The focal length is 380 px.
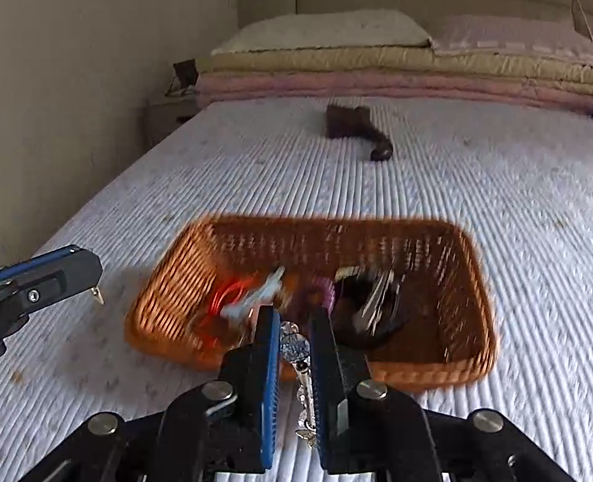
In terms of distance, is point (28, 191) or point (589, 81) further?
point (28, 191)

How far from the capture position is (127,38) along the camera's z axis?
1489mm

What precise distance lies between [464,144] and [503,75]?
1.627ft

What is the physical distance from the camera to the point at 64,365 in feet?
1.039

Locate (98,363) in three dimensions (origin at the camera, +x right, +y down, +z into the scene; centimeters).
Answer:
(-19.4, 12.3, 32.2)

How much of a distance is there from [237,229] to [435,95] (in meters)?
0.867

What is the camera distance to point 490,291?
36.0 cm

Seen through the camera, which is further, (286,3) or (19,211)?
(286,3)

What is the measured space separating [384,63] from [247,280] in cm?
90.0

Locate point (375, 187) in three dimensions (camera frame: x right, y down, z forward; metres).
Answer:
(0.121, -0.081, 0.566)

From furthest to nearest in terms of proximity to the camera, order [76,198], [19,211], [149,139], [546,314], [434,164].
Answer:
[149,139] > [76,198] > [19,211] > [434,164] > [546,314]

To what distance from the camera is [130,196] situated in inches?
24.14

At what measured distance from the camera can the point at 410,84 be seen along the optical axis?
1.005 meters

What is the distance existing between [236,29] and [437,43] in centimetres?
112.8

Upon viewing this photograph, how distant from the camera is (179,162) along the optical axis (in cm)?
71.5

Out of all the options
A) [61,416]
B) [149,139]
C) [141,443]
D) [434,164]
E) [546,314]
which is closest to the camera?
[141,443]

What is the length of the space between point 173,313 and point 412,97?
94.1 centimetres

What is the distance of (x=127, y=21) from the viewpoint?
1.456 metres

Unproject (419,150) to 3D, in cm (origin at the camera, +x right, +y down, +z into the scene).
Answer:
(23.6, -17.0, 68.0)

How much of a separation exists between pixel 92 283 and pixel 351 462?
5.50 inches

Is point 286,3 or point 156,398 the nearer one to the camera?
point 156,398

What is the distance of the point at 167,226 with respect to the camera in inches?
20.50

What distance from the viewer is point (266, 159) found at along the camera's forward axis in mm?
689
